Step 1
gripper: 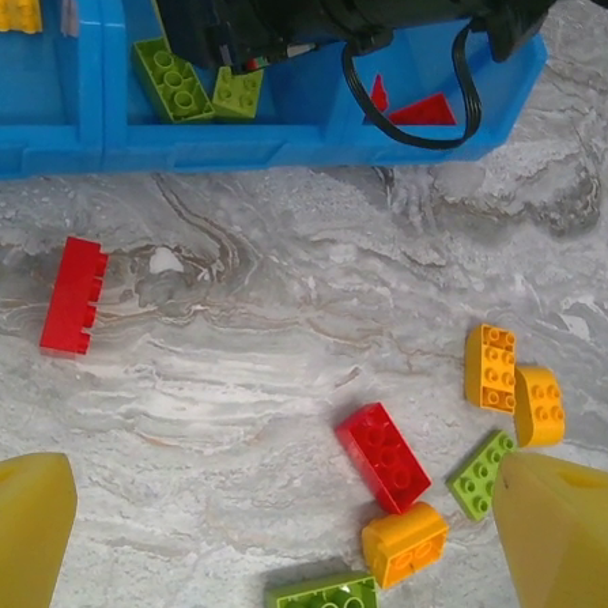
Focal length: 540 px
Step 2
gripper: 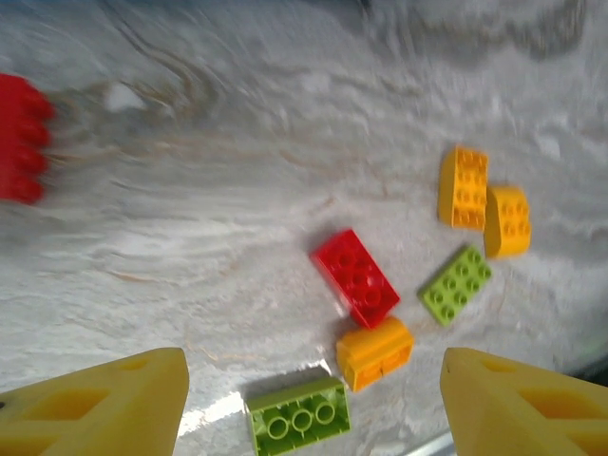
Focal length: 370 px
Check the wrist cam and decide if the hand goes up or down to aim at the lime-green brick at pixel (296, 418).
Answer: Down.
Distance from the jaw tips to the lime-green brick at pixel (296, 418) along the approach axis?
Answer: 3.8 in.
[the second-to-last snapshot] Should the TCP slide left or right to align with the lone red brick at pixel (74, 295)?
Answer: Left.
